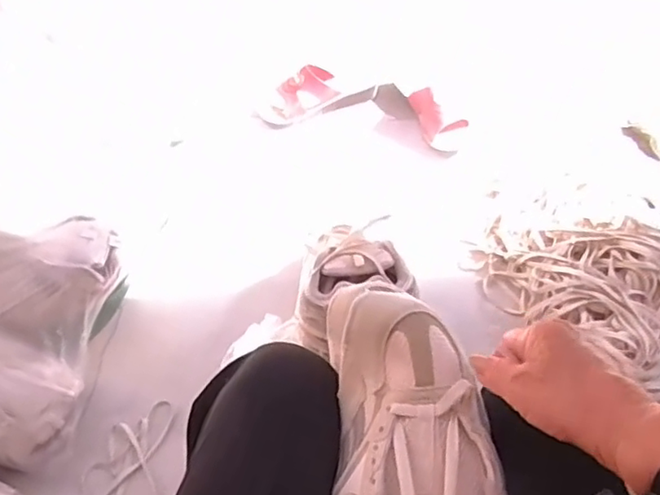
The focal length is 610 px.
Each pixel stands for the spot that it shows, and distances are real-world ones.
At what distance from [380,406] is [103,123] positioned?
0.846 metres

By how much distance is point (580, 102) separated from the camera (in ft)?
3.892

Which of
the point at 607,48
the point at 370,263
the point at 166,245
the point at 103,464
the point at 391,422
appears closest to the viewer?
the point at 391,422

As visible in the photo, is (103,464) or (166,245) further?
(166,245)

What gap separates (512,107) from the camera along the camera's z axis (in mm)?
1150

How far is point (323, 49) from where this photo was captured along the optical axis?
3.958 feet

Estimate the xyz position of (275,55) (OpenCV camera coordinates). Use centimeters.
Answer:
(-10.6, -36.9, 117.1)

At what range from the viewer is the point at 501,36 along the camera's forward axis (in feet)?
4.346

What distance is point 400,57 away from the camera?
49.20 inches

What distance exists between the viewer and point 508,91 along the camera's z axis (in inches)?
47.03

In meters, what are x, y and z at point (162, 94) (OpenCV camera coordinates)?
(-0.304, -0.279, 1.105)

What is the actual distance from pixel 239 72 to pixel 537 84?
0.592 m

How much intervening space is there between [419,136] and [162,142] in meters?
0.461

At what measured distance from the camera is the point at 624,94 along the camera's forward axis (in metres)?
1.199

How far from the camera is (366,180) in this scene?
3.508ft

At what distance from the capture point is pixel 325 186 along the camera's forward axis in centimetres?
106.9

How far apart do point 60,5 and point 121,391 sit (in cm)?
65.7

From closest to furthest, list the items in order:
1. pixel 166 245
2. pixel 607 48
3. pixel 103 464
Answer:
pixel 103 464 → pixel 166 245 → pixel 607 48

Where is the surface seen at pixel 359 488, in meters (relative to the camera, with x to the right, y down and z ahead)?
(0.019, 0.153, 0.387)

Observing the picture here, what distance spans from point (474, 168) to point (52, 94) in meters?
0.727

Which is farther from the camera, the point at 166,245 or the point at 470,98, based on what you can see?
the point at 470,98

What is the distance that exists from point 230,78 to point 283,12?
23.2cm
